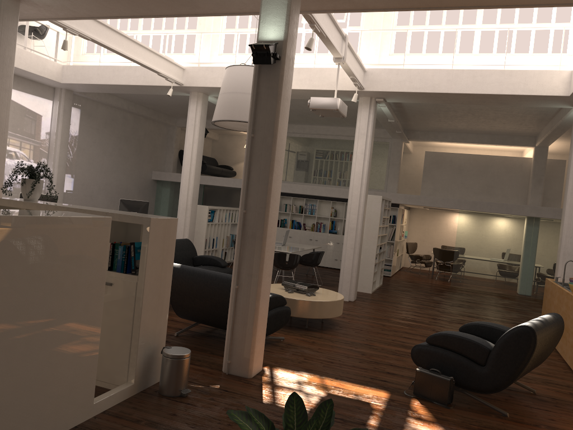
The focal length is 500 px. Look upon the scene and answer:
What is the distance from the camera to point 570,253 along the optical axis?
10.6m

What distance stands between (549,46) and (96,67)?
11.6m

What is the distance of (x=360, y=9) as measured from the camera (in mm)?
6891

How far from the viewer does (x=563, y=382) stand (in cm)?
742

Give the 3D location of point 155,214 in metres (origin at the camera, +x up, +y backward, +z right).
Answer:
(0.04, -20.88, -5.50)

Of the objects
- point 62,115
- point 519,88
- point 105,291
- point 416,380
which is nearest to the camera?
point 105,291

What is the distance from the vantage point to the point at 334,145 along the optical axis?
1907cm

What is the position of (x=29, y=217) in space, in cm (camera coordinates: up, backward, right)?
(-2, -378, -196)

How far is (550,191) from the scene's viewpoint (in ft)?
55.6

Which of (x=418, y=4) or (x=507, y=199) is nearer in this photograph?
(x=418, y=4)

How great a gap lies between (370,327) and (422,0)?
19.4 ft

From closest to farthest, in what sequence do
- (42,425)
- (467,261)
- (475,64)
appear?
(42,425) → (475,64) → (467,261)

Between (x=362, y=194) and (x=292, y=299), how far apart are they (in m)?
4.31

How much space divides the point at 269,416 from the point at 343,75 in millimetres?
8477

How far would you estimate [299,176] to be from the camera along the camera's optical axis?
19511mm

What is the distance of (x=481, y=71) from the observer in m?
10.6

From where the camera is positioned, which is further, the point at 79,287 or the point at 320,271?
the point at 320,271

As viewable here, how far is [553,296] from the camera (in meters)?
10.2

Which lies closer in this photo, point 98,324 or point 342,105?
point 98,324

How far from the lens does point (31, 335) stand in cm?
391

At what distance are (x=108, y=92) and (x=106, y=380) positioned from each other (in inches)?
454

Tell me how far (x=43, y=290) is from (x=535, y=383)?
668cm

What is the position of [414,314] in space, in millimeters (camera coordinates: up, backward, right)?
(-2282, -11336, 2934)
